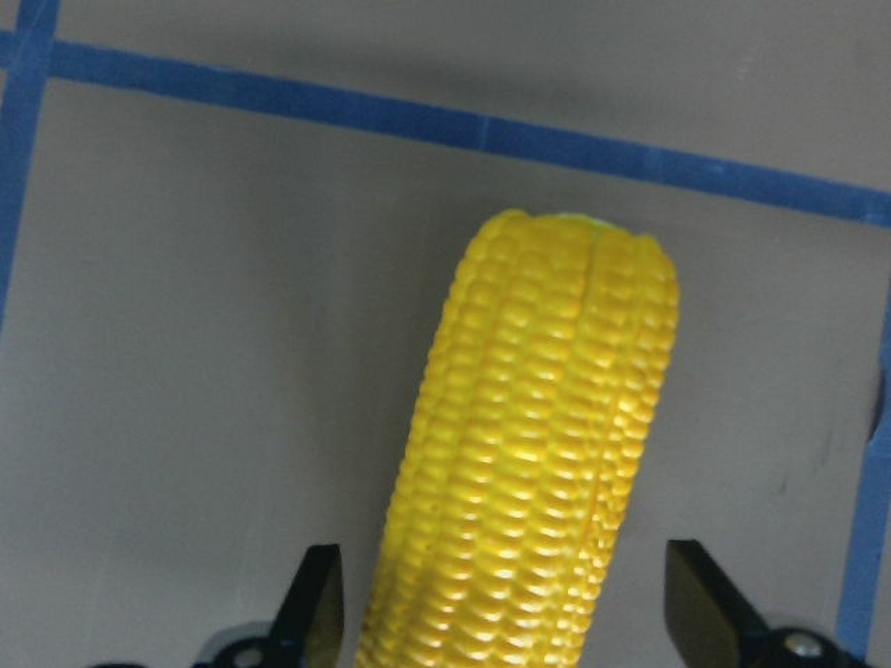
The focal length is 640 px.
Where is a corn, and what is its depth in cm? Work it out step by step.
Location: (549, 361)
Edges: (410, 424), (630, 487)
Size in pixels = sqrt((630 - 410)^2 + (487 - 424)^2) = 229 px
True size ≈ 4.8 cm
Depth = focal length * true size / size in pixels = 640 * 4.8 / 229 = 13.4 cm
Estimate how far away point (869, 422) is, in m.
0.176
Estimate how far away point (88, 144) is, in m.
0.163
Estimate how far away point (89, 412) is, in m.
0.163
